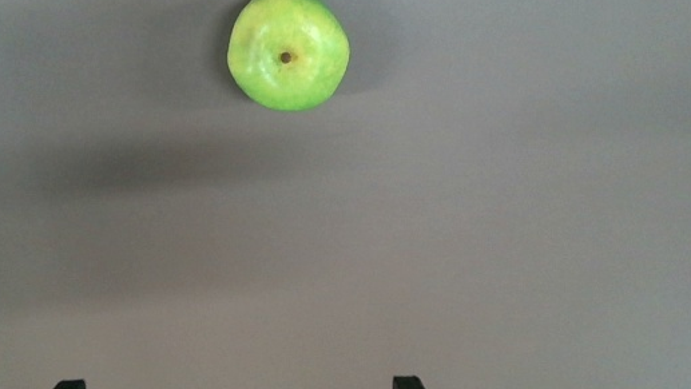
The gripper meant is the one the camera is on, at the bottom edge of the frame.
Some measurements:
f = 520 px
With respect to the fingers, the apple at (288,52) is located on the right.
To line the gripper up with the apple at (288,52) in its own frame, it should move 21 millimetres right and 133 millimetres up.
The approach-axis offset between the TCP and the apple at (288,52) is 186 millimetres.
